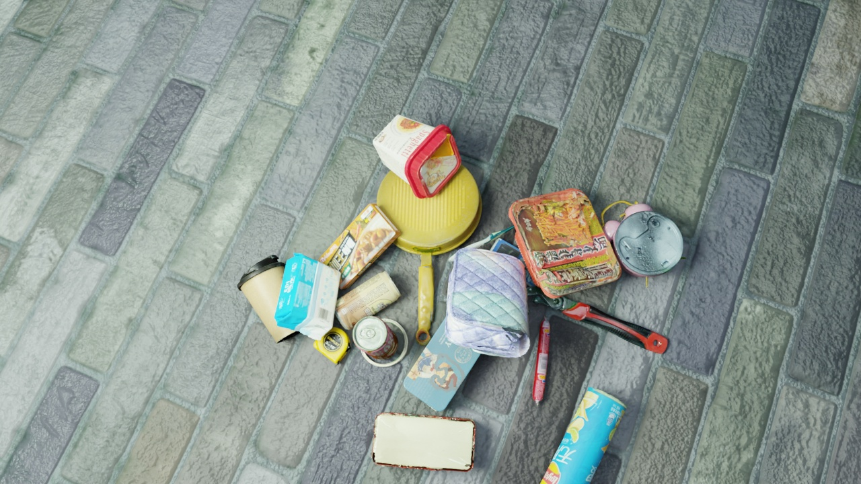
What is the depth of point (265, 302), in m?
1.058
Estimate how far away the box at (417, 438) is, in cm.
102.4
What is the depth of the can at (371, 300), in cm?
110.4
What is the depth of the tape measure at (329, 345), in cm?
110.1
